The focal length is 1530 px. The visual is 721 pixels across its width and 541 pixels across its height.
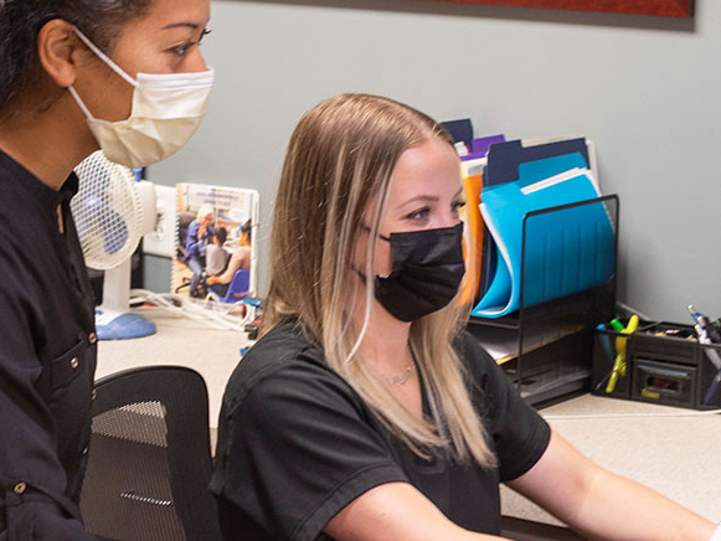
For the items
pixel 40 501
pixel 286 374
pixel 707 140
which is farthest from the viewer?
pixel 707 140

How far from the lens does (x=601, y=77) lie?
2557 mm

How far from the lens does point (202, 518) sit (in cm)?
175

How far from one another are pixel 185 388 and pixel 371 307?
25cm

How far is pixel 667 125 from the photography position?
251 cm

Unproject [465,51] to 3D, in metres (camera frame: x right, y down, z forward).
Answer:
(0.18, -0.38, 2.68)

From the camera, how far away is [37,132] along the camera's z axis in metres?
1.30

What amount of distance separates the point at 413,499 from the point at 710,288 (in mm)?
1101

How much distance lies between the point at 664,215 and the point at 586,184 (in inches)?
5.7

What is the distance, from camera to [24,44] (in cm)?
127

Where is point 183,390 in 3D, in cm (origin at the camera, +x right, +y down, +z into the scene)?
(-20, 14, 175)

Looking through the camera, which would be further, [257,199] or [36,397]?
[257,199]

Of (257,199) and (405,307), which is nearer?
(405,307)

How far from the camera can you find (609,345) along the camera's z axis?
248 centimetres

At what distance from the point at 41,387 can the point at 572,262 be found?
4.21 feet

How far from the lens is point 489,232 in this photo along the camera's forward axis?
7.73 feet

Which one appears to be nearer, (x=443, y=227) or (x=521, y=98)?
(x=443, y=227)

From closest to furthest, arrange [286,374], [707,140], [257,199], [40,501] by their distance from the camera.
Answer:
[40,501] < [286,374] < [707,140] < [257,199]

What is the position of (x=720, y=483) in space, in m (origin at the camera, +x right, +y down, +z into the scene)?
(0.48, 0.28, 2.05)

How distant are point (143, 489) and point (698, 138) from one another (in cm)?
120

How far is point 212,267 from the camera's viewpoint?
2917 mm

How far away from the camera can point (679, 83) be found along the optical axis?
2.49 meters

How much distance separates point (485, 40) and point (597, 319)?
528 millimetres
